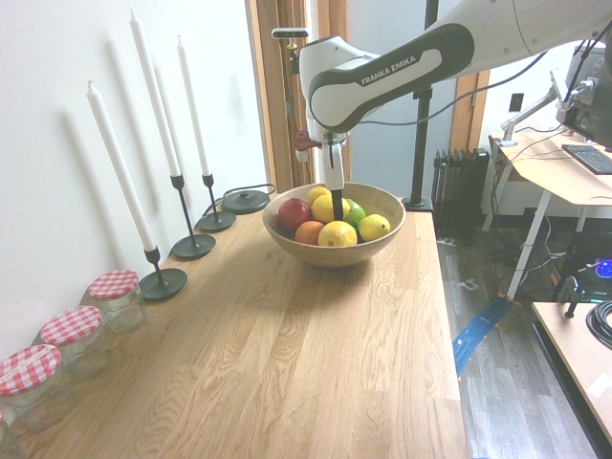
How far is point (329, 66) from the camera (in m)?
0.658
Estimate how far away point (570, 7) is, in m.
0.415
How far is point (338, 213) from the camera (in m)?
0.815
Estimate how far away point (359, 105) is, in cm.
56.5
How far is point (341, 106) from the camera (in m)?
0.572
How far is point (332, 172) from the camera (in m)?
0.708
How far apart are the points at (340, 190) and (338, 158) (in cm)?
9.1
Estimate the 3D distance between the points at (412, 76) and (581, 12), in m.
0.188
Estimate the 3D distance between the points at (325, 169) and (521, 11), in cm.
37.0
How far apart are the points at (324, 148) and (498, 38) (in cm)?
32.9
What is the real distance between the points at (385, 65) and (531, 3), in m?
0.174
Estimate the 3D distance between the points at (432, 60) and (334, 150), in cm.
24.9
